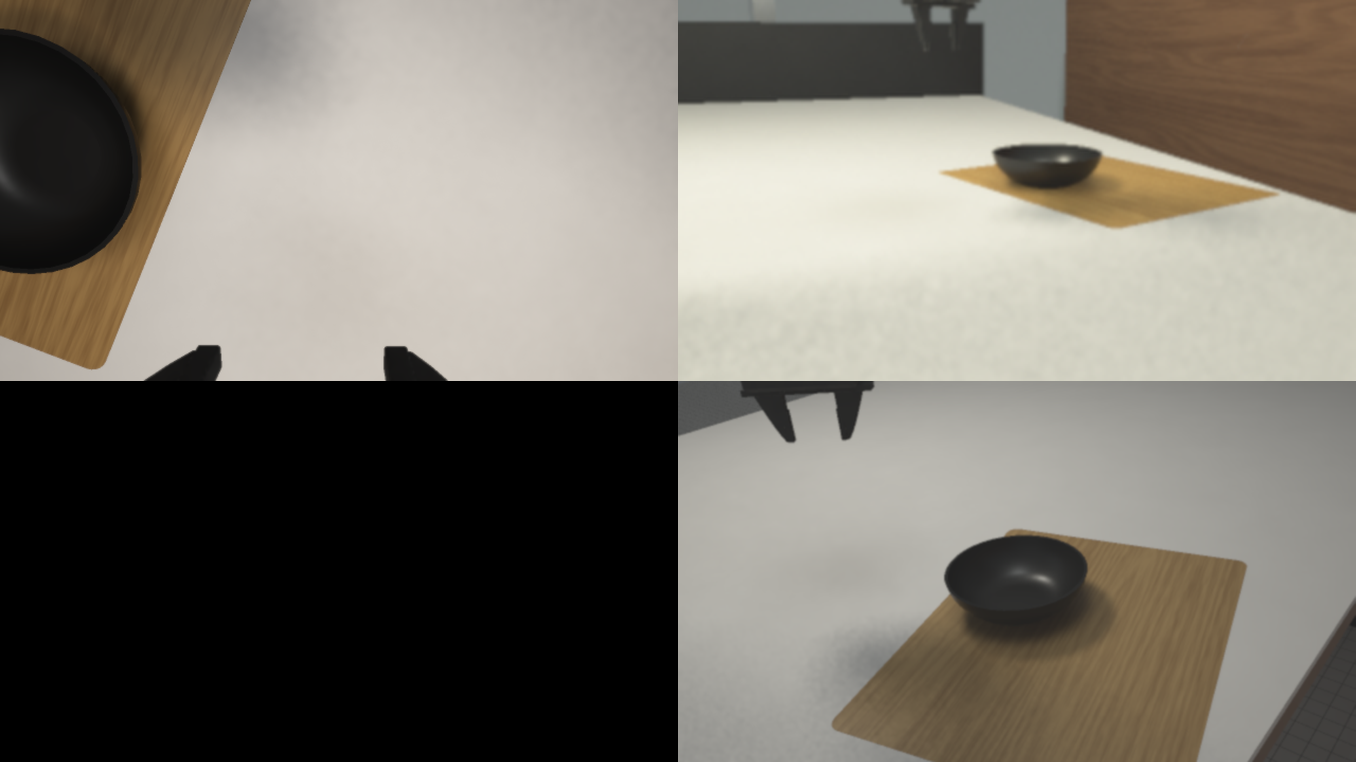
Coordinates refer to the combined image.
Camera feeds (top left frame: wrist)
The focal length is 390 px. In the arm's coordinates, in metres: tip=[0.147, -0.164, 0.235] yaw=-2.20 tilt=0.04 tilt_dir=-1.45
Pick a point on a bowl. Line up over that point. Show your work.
Bowl: pixel (59, 158)
Where the gripper would land: (319, 207)
Error right in the image ≈ -0.169 m
Error up in the image ≈ 0.034 m
Image right, in the arm's axes = (cos(yaw), sin(yaw)) = (cos(-2.20), sin(-2.20)) = (-0.589, -0.808)
Image up, in the arm's axes = (-sin(yaw), cos(yaw)) = (0.808, -0.589)
Move = error right × image right + error up × image up = -0.169 × (-0.589, -0.808) + 0.034 × (0.808, -0.589) = (0.127, 0.117) m
Goal = tip + move = (0.147, -0.164) + (0.127, 0.117) = (0.274, -0.047) m
Length of the move = √(0.127² + 0.117²) = 0.173 m
Lined up to begin with (within 0.02 m)? 0.173 ≥ 0.02, so no
